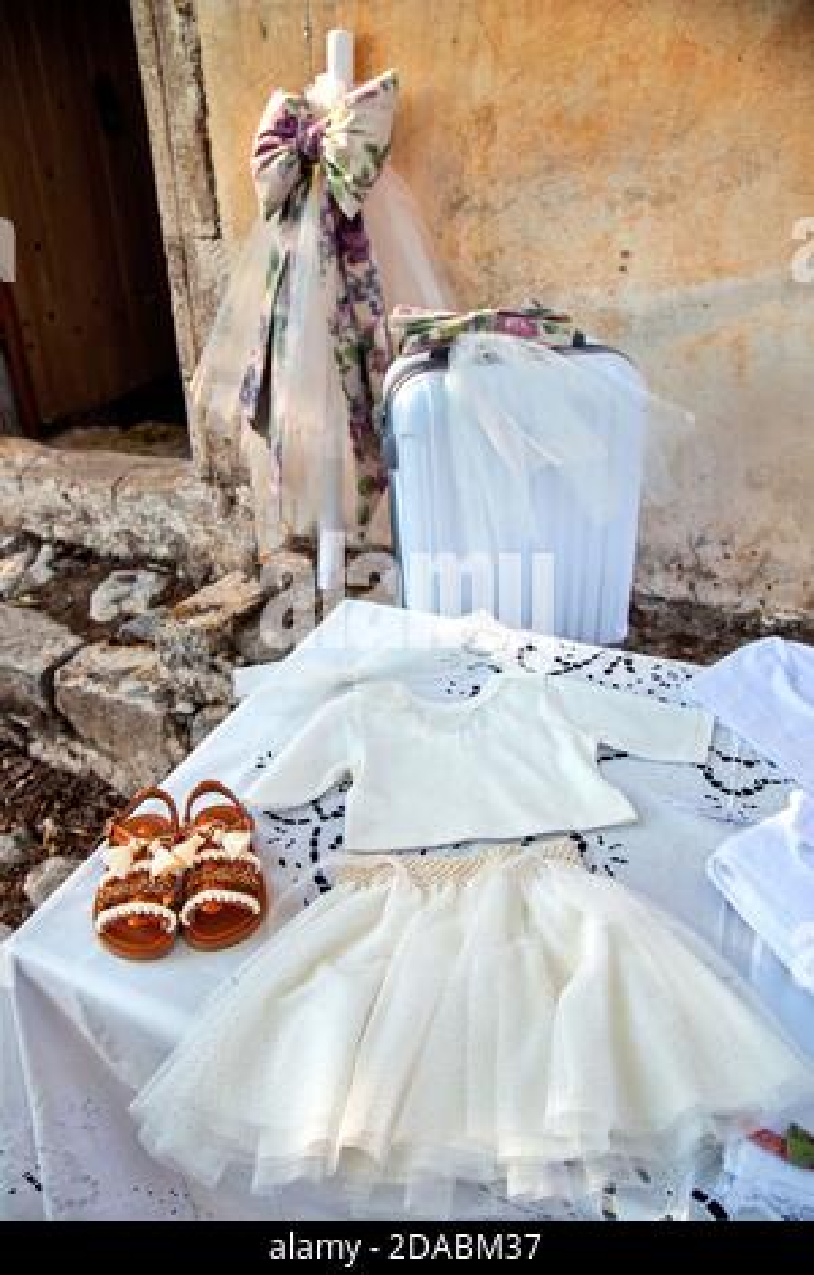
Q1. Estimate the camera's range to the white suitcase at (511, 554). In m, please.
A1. Somewhere near 1.80 m.

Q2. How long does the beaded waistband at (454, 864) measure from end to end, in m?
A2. Approximately 0.23 m.

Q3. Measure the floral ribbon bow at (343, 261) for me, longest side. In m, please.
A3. Around 0.75 m, longest side.

